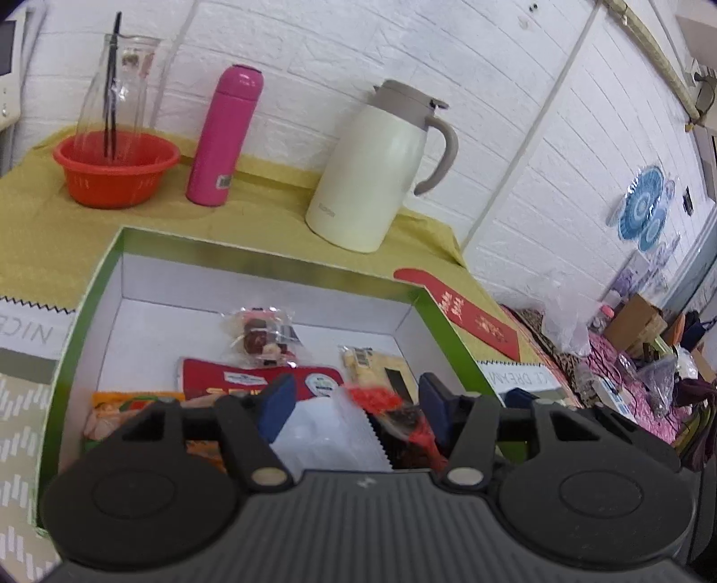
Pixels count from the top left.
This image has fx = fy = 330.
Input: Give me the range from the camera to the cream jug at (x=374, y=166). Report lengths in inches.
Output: 17 inches
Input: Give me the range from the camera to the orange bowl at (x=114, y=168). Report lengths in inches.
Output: 10 inches
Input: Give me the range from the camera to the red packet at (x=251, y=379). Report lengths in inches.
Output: 9 inches
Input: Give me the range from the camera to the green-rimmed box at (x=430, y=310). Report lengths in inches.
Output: 12 inches
